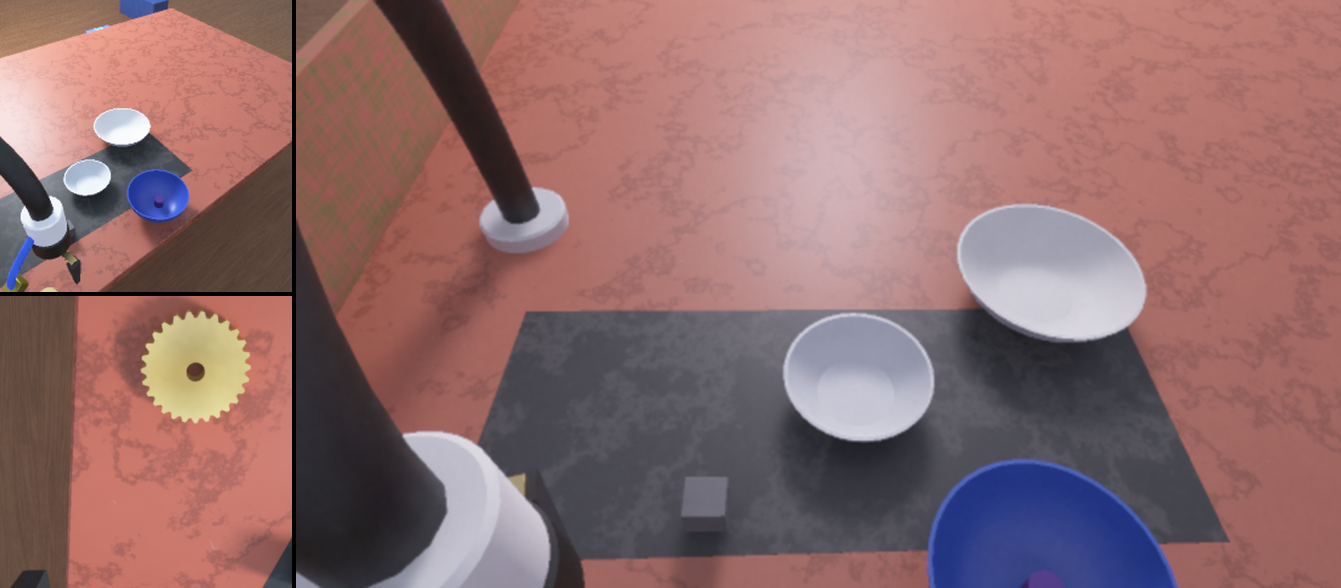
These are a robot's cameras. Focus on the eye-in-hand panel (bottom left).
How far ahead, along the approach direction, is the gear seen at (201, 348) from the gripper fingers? 7.0 cm
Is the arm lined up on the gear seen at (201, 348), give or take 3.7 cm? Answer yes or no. No
